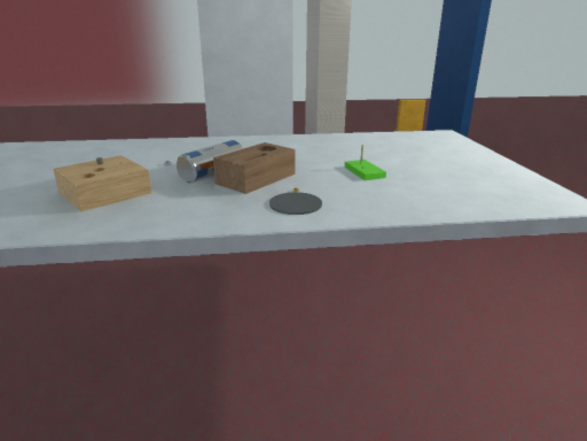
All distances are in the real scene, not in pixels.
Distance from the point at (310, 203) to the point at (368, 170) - 183 mm
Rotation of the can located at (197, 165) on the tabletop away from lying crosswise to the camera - 53 deg
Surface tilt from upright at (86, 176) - 88 deg
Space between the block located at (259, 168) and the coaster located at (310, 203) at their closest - 51 mm
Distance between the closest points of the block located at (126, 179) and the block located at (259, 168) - 112 mm
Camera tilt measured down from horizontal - 25 deg
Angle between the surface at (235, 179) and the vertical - 0 deg
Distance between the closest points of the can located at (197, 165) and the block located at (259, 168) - 18 mm
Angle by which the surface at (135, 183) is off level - 90 deg
